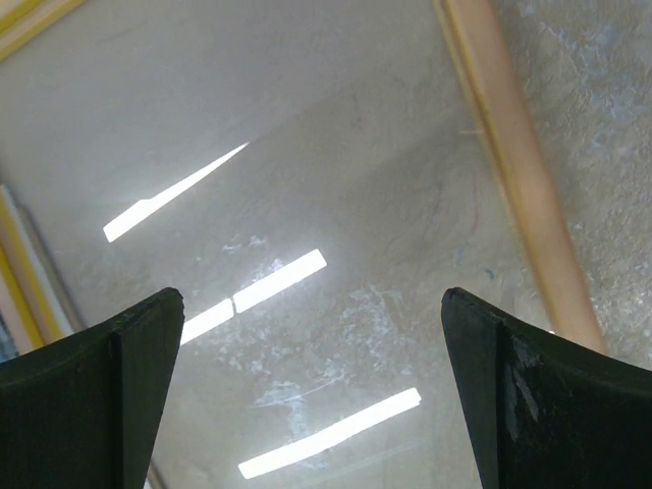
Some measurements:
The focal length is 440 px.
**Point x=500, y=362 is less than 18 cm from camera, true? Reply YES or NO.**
YES.

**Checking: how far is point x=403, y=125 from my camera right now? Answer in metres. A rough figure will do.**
0.22

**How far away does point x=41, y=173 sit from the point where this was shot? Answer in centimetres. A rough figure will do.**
29

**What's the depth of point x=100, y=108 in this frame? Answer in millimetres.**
266

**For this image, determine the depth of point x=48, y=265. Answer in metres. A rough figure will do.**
0.30

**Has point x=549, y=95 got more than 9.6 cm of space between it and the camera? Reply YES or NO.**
YES.

